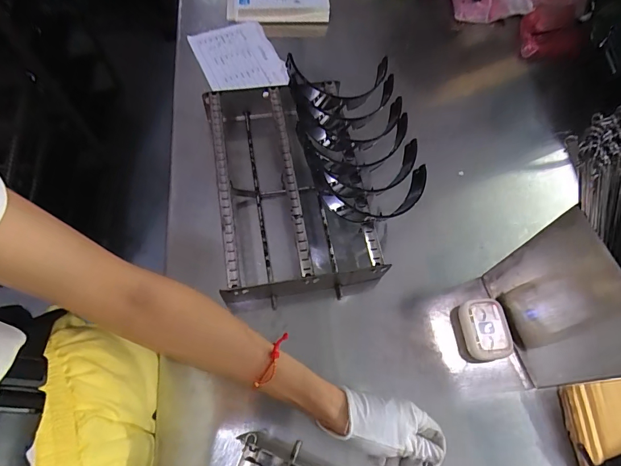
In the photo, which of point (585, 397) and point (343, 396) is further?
point (585, 397)

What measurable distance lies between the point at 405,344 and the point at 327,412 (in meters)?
0.171

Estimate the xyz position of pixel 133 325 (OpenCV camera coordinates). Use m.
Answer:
(-0.151, 0.079, 0.340)

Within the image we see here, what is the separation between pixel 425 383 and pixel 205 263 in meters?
0.325

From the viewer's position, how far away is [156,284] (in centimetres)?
35.4

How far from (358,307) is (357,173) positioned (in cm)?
18.0

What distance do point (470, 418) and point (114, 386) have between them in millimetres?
398

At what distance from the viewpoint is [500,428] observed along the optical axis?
480 mm

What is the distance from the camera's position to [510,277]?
492mm

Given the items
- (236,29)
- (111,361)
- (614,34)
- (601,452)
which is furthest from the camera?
(236,29)

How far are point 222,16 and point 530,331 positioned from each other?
2.522 ft

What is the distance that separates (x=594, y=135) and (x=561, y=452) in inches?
14.83

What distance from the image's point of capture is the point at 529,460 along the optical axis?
18.44 inches

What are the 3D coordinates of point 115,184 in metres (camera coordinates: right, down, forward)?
(-0.652, -0.162, 1.328)

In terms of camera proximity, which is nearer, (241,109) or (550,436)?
(550,436)

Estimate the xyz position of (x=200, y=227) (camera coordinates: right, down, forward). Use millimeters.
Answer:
(-151, -7, 546)

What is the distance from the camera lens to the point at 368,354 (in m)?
0.505

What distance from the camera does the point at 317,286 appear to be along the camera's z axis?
1.627 ft

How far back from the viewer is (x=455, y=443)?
1.525ft

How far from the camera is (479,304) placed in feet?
1.656

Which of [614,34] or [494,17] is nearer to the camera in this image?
[614,34]

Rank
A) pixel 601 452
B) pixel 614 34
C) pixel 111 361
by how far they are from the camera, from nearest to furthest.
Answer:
pixel 111 361 < pixel 601 452 < pixel 614 34

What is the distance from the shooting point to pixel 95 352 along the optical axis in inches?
14.35
